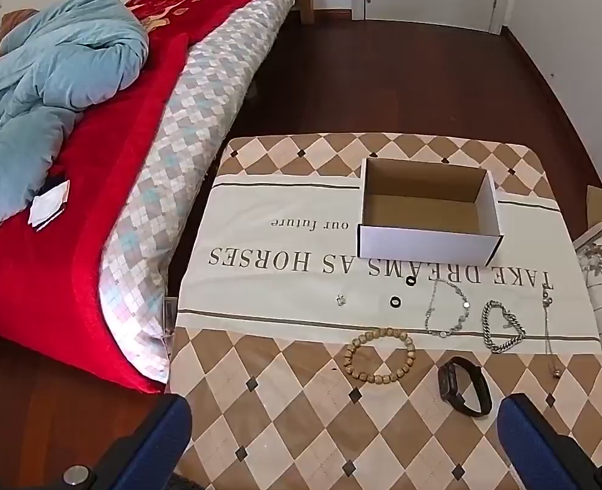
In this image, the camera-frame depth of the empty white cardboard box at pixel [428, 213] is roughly 517 mm.
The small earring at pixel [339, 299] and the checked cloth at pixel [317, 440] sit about 174 mm from each other.
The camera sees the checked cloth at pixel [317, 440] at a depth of 363 mm.
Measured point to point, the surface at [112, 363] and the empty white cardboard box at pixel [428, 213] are 570 mm apart.
